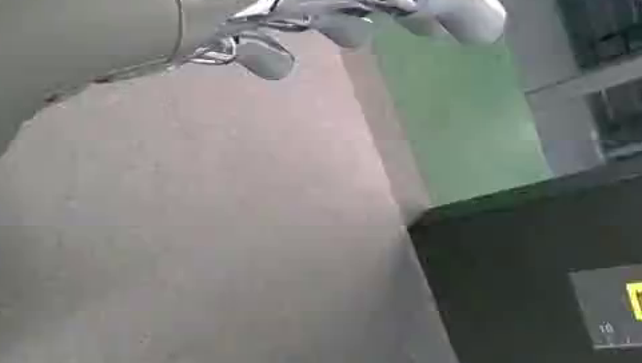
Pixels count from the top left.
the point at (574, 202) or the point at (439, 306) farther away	The point at (439, 306)
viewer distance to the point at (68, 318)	184 millimetres
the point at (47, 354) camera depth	177 millimetres
